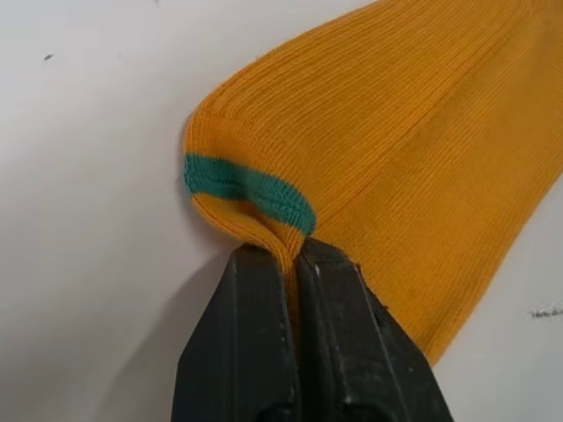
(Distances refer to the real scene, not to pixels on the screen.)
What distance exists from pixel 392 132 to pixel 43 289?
0.288 ft

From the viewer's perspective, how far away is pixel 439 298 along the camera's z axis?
11.1 cm

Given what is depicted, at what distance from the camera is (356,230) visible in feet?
0.356

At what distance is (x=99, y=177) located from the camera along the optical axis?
0.317 ft

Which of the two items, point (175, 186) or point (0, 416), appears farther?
point (175, 186)

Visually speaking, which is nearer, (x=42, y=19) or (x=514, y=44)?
(x=42, y=19)

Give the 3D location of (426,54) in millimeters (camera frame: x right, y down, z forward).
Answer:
(41, -44, 140)

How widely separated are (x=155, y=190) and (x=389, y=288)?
54 mm

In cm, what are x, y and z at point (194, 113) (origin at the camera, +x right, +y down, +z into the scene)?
(-1.9, -2.1, 10.4)

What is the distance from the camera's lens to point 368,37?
13.2cm

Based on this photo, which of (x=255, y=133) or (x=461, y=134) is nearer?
(x=255, y=133)

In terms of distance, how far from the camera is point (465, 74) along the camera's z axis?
143 mm

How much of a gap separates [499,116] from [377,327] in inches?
3.83

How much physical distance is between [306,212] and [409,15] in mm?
81

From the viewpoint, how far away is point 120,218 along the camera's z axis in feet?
0.311

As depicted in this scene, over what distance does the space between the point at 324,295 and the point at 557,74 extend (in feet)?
0.429

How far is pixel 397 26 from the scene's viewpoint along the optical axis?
0.139 meters

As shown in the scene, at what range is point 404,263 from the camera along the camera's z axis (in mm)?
110

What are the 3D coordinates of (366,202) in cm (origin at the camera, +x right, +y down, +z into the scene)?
(1.9, -0.2, 11.3)

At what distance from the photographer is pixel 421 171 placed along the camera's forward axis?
0.404 ft

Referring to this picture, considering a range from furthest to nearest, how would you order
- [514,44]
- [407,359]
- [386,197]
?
[514,44] > [386,197] > [407,359]

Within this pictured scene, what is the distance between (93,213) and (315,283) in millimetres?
47

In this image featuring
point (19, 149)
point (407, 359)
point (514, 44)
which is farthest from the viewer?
point (514, 44)
